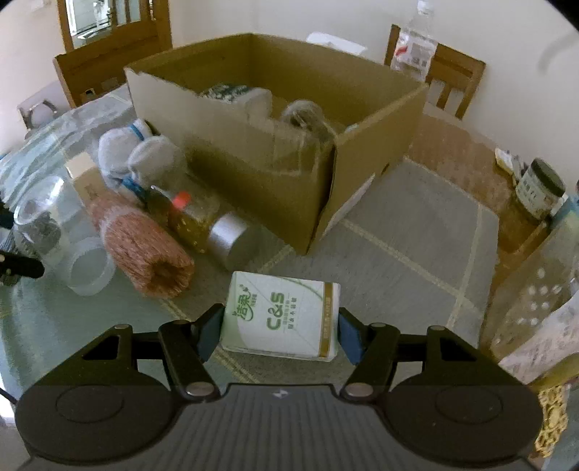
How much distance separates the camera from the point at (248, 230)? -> about 18.2 centimeters
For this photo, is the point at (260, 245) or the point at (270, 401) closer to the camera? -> the point at (270, 401)
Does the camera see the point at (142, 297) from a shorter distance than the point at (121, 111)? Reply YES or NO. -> YES
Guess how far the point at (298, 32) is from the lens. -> about 102.2 centimeters
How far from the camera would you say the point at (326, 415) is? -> about 4.7 centimeters
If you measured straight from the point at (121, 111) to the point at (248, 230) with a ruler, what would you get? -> about 37.9 centimeters
